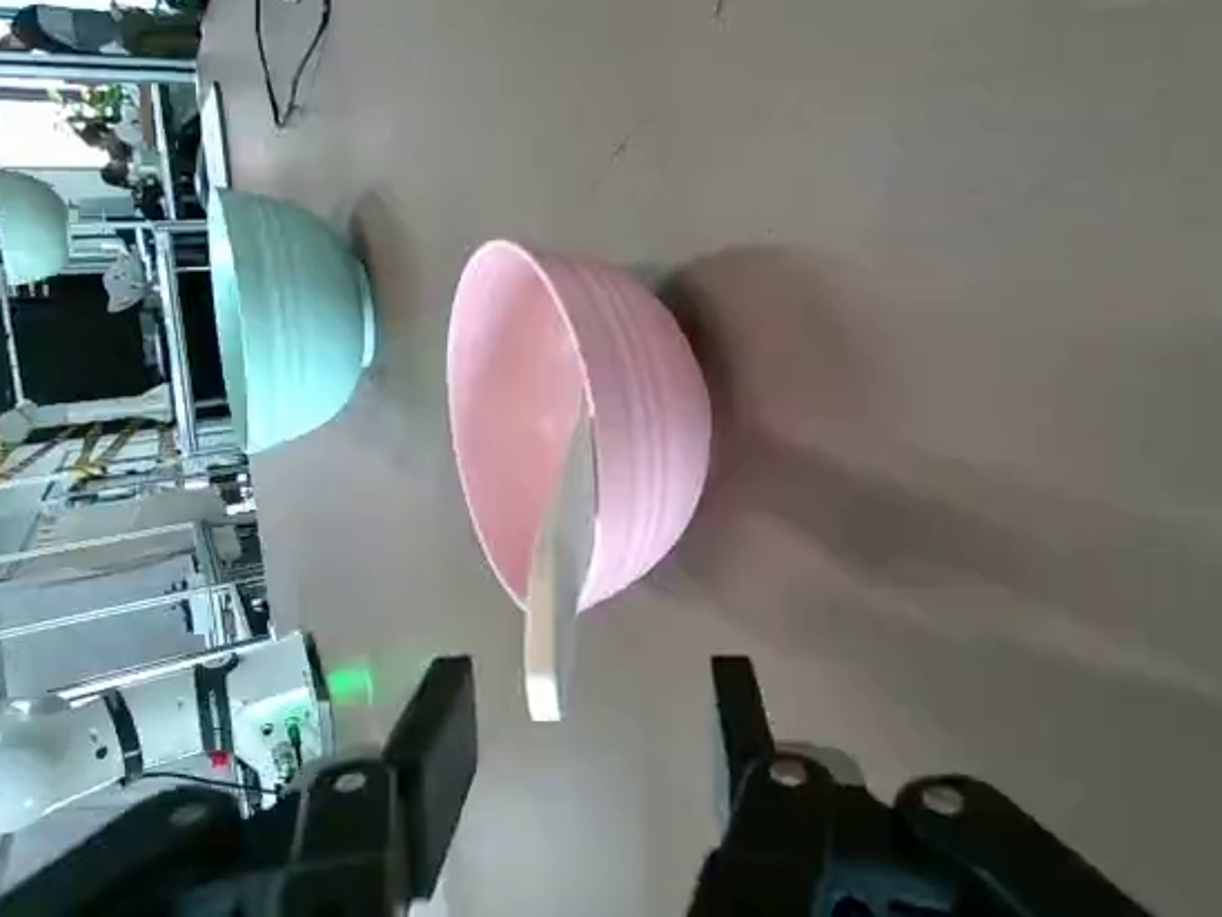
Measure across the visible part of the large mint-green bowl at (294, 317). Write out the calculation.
True size: about 16.2 cm
Opposite edges: (277, 201), (312, 427)
Size in the image = sqrt((312 - 277)^2 + (427 - 201)^2) = 229 px
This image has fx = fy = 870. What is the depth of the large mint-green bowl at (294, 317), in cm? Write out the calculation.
Depth = focal length * true size / size in the image = 870 * 16.2 / 229 = 61.5 cm
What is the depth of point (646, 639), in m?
0.332
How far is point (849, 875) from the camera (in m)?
0.094
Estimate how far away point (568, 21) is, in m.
0.326
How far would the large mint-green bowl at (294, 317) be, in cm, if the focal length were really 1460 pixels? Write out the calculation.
Depth = focal length * true size / size in the image = 1460 * 16.2 / 229 = 103.3 cm
